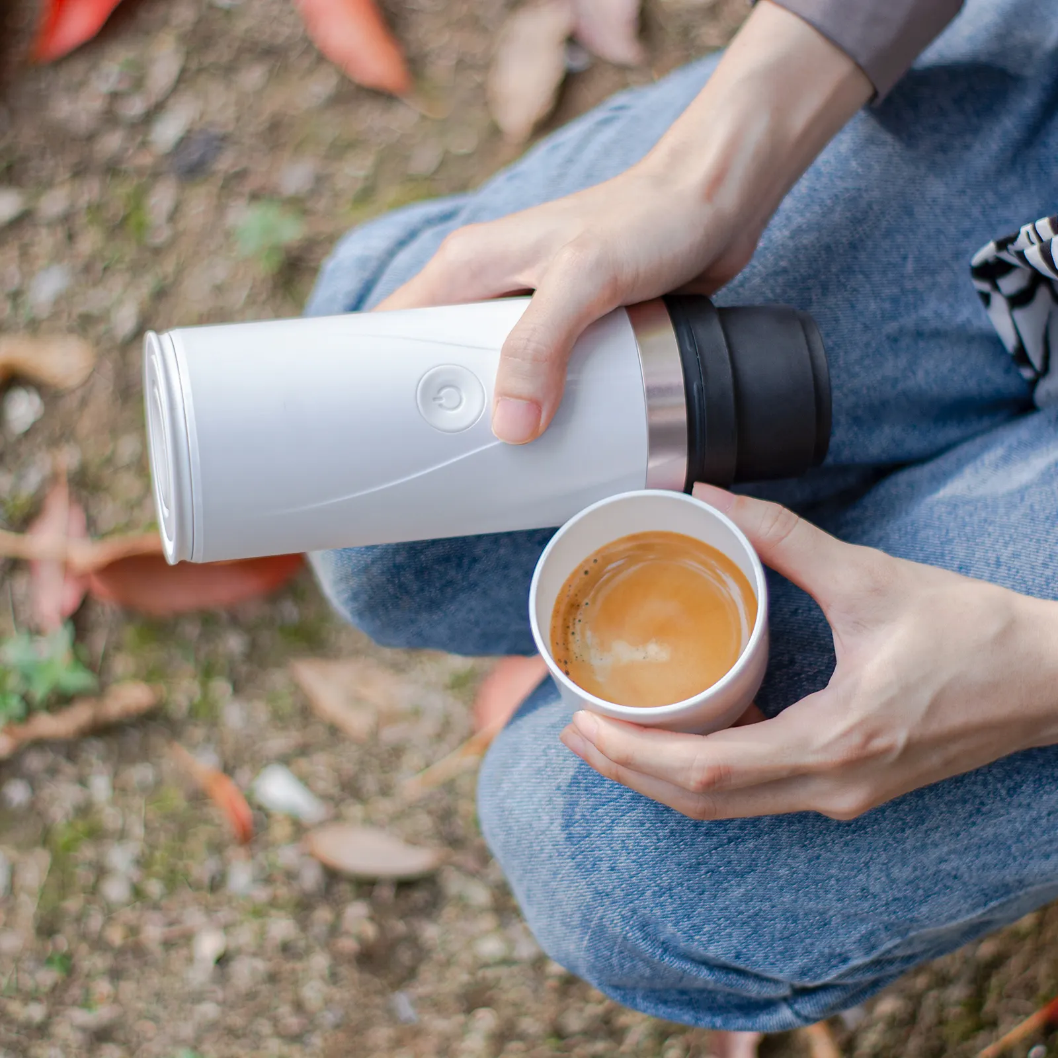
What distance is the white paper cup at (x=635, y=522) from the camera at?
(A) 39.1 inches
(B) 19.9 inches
B
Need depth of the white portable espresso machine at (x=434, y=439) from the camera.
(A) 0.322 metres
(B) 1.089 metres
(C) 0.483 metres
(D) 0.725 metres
C
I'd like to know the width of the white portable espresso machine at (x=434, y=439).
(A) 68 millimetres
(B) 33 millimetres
A
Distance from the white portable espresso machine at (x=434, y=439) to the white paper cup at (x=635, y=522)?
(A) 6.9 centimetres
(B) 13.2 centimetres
A
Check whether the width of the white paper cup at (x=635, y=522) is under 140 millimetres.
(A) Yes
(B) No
A
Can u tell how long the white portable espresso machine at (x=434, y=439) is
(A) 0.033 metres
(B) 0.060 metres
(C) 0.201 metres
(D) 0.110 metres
C
